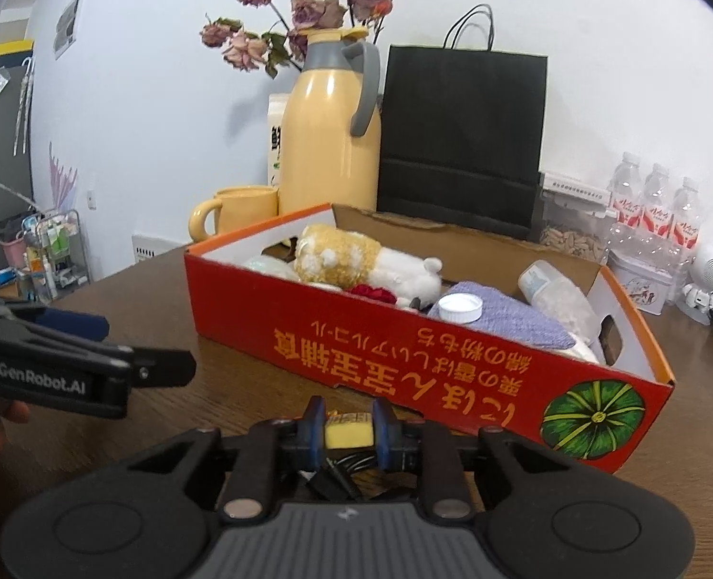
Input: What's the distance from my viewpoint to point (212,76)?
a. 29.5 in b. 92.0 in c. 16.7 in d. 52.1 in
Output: a. 29.5 in
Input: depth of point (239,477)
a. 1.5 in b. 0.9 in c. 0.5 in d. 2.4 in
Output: d. 2.4 in
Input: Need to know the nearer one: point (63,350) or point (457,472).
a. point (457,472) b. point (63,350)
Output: a. point (457,472)
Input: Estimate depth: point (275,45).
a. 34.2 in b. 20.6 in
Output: b. 20.6 in
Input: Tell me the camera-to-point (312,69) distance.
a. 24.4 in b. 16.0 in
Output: b. 16.0 in
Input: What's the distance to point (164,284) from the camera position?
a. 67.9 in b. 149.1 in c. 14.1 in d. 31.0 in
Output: c. 14.1 in
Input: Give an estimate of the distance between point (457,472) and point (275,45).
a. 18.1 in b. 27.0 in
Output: b. 27.0 in
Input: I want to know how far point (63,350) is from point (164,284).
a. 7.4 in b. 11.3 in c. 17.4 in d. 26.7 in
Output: b. 11.3 in
